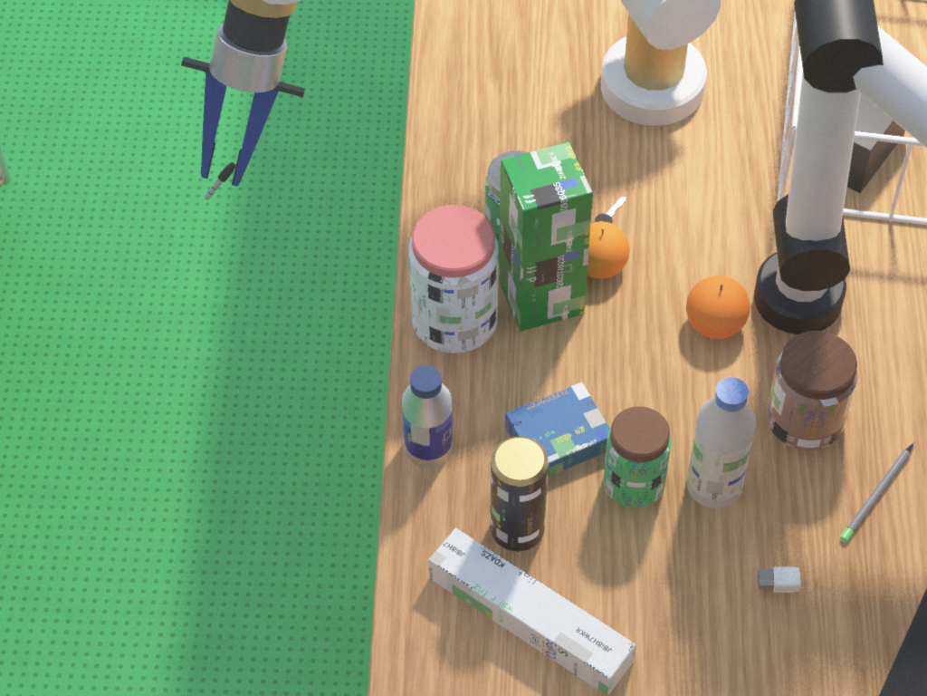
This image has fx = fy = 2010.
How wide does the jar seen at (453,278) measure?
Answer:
about 0.09 meters
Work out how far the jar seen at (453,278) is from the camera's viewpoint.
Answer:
about 1.98 meters
